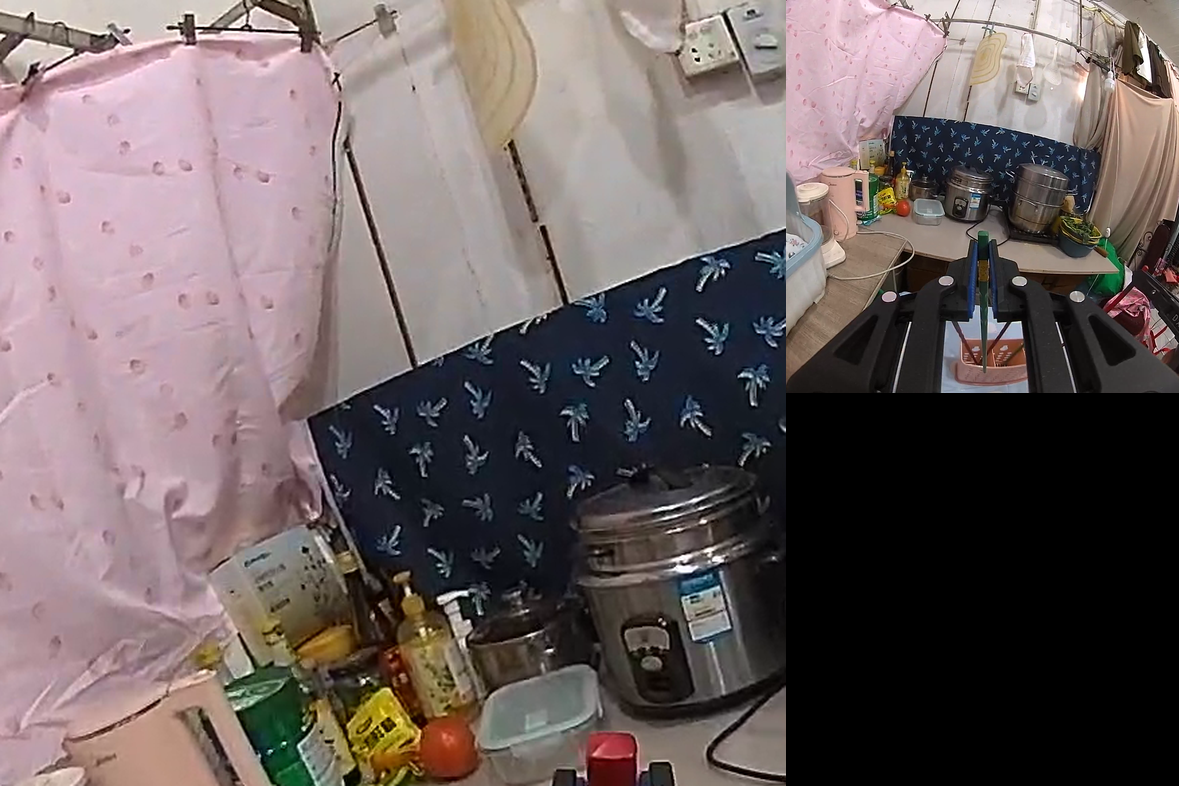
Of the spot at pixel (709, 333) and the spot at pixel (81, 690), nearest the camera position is the spot at pixel (81, 690).
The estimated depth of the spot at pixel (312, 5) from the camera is 145.8 cm.
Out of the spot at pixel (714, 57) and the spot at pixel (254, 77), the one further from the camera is the spot at pixel (254, 77).
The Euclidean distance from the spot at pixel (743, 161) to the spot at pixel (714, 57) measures 17.0 cm.
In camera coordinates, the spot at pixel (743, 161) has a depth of 113.9 cm.
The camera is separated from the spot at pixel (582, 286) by 127.2 cm.
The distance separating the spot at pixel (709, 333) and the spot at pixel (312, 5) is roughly 96.8 cm.
